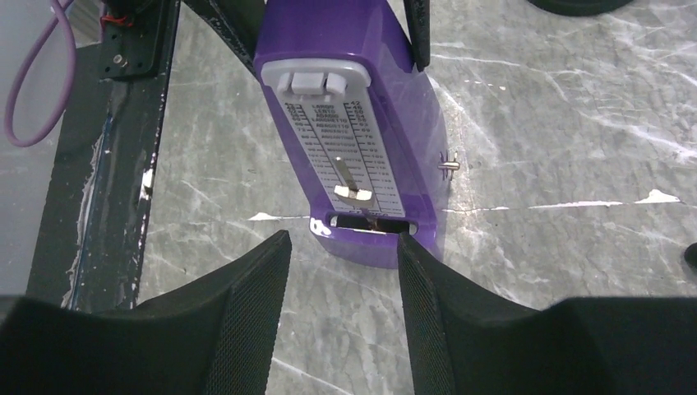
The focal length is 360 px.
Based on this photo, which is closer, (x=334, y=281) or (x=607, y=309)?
(x=607, y=309)

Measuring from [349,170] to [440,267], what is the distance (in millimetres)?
66

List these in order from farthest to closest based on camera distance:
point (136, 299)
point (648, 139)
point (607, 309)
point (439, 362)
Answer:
point (136, 299) → point (648, 139) → point (439, 362) → point (607, 309)

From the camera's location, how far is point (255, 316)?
9.6 cm

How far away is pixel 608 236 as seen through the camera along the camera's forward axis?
0.822ft

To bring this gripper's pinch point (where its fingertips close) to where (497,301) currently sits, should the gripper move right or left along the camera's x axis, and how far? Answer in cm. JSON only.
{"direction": "right", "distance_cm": 3.8}

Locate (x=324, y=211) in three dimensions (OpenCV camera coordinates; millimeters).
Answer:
(-19, 9, 223)

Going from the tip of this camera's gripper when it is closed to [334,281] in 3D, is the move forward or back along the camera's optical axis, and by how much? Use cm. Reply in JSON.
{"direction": "forward", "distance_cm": 13.3}

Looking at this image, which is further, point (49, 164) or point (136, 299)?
point (49, 164)

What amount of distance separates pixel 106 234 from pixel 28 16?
314 mm

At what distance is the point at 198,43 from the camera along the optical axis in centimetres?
37.2

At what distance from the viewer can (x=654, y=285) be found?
9.36 inches

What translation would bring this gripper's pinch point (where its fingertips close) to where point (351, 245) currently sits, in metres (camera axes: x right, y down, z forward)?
(0.003, 0.013, 0.081)

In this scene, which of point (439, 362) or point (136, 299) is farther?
point (136, 299)

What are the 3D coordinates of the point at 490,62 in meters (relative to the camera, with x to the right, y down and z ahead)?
(0.115, -0.113, 0.301)

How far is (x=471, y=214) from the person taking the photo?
274 millimetres

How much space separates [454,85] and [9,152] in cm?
46.9

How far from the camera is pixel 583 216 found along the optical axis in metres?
0.257

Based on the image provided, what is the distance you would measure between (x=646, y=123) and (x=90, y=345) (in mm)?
341

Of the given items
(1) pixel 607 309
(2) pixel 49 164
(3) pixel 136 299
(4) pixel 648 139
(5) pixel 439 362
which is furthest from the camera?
(2) pixel 49 164

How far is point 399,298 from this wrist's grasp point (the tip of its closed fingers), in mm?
139

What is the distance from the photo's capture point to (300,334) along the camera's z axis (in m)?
0.278

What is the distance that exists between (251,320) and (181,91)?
33.6 centimetres

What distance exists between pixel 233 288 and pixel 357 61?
6.9cm

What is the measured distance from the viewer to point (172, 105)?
359 mm

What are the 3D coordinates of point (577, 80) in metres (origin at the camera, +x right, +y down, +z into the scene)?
(0.178, -0.092, 0.282)

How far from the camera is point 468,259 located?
0.266 meters
